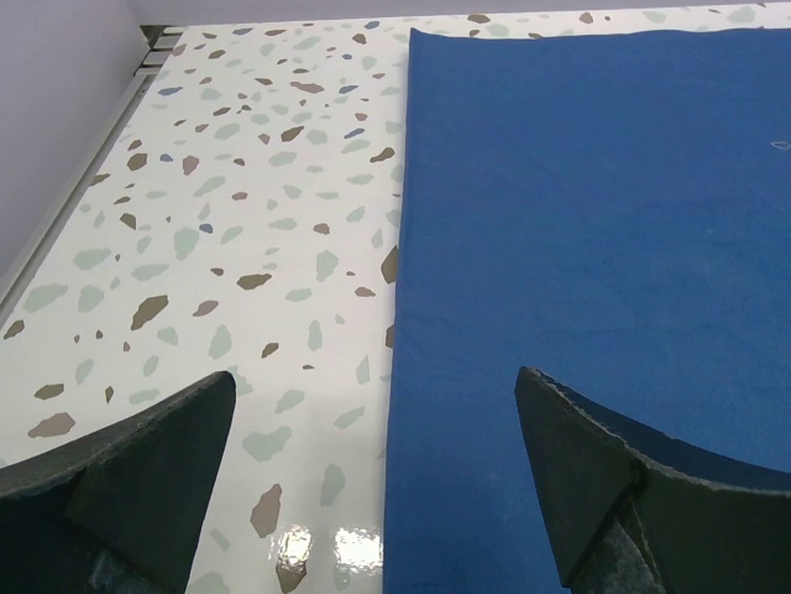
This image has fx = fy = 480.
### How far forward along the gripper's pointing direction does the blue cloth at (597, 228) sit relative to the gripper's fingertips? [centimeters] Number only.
13.1

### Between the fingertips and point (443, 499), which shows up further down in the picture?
point (443, 499)

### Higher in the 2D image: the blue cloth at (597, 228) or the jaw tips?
the blue cloth at (597, 228)

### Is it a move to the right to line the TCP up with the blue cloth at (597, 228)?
yep

